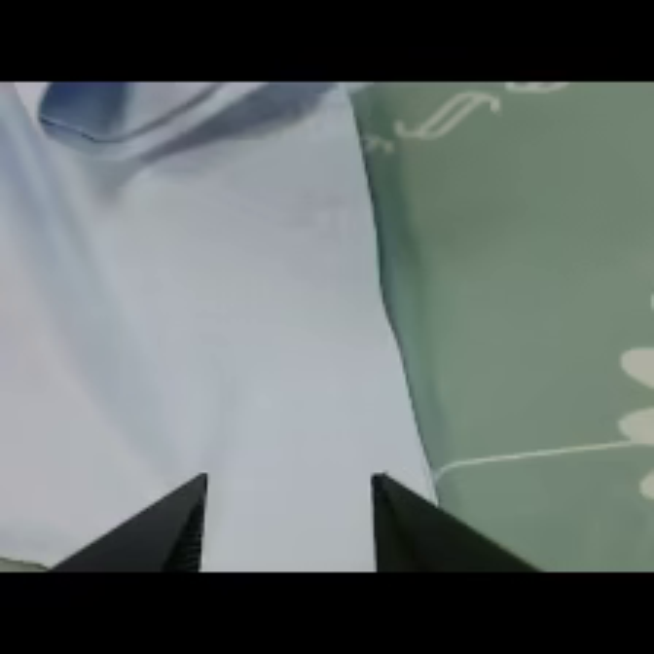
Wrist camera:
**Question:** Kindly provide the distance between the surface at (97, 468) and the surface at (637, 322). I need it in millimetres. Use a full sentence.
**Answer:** The distance separating the surface at (97, 468) and the surface at (637, 322) is roughly 275 mm.

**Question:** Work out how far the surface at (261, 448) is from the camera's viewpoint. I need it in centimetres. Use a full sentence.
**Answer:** From where the picture was taken, the surface at (261, 448) is about 30.7 cm away.

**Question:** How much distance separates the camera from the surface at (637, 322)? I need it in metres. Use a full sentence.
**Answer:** From the lens, the surface at (637, 322) is about 0.212 m away.

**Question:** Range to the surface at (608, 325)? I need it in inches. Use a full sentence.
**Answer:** The camera sees the surface at (608, 325) at a depth of 8.5 in.

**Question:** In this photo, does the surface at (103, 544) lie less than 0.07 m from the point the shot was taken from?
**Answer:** No.

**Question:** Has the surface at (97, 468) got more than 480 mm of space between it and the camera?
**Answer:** No.

